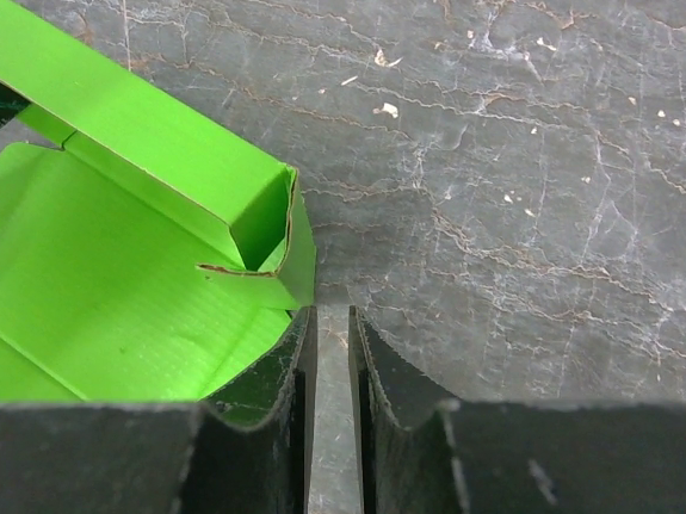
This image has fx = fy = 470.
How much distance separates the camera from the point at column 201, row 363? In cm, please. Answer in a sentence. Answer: The point at column 201, row 363 sits 18.9 cm from the camera.
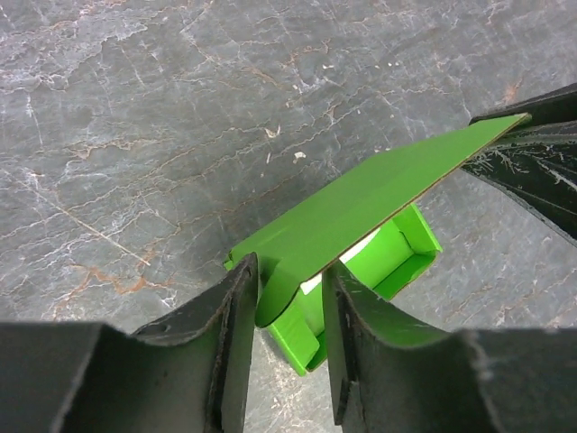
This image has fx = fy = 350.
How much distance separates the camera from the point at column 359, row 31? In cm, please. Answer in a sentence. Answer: The point at column 359, row 31 sits 28.3 cm from the camera.
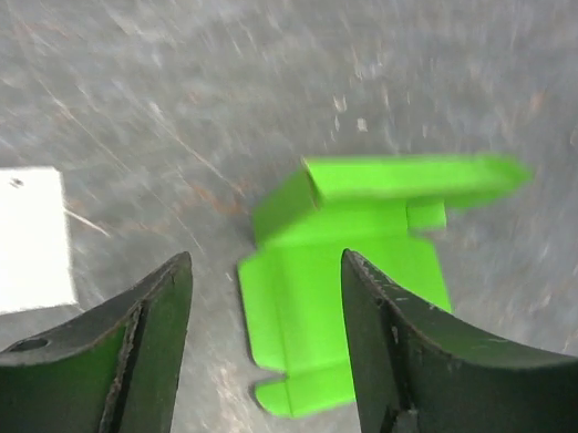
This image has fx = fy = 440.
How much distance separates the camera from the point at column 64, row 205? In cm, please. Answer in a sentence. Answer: The point at column 64, row 205 sits 24.1 cm from the camera.
